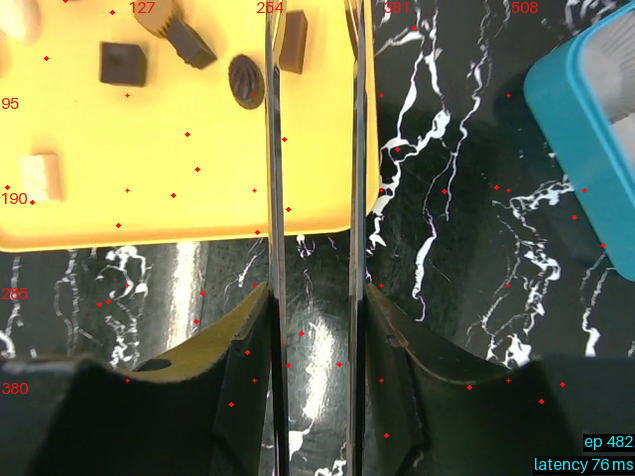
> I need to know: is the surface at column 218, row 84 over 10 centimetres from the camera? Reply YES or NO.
YES
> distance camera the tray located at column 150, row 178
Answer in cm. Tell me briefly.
28.7 centimetres, roughly.
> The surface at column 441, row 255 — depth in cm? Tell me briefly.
About 29.2 centimetres.
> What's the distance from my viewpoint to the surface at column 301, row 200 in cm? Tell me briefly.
About 28.6 centimetres from the camera.
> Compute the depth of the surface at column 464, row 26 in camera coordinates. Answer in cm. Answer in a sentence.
The depth is 27.1 centimetres.
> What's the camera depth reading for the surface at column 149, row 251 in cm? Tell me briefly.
29.8 centimetres, roughly.
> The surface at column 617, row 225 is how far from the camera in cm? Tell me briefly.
25.8 centimetres from the camera.
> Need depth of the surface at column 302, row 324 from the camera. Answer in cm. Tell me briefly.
Roughly 30.1 centimetres.
